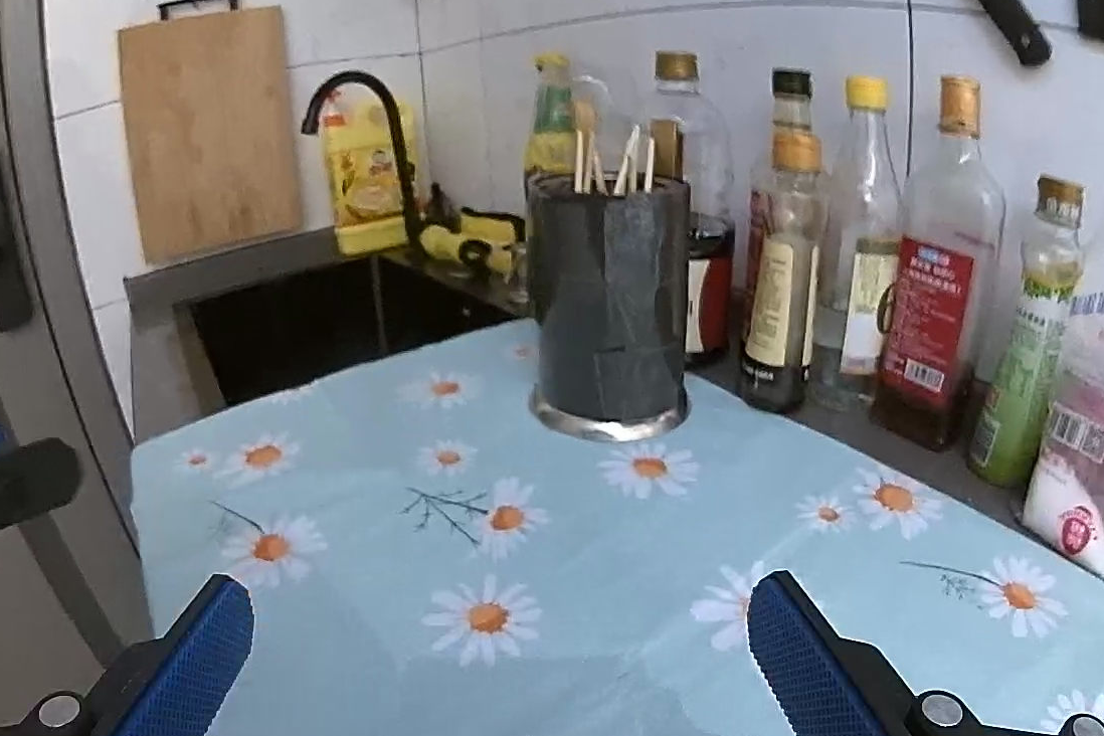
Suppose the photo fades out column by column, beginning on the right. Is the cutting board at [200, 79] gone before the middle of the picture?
no
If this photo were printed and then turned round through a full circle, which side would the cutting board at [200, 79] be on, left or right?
left
